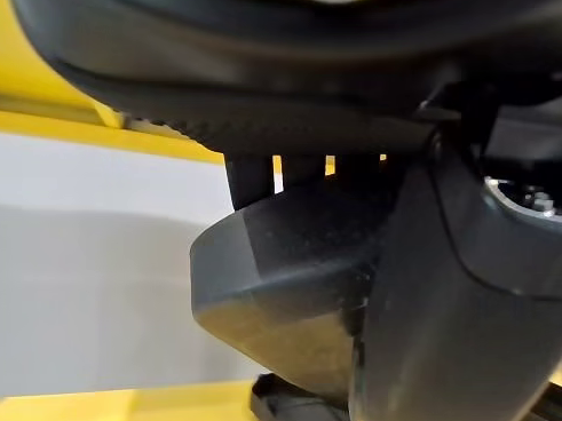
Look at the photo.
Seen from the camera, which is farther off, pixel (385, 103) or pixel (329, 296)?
pixel (329, 296)

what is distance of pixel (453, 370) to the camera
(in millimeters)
66 mm

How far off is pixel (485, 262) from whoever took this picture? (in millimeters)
55 mm

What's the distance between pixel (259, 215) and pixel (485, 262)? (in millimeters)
64 mm

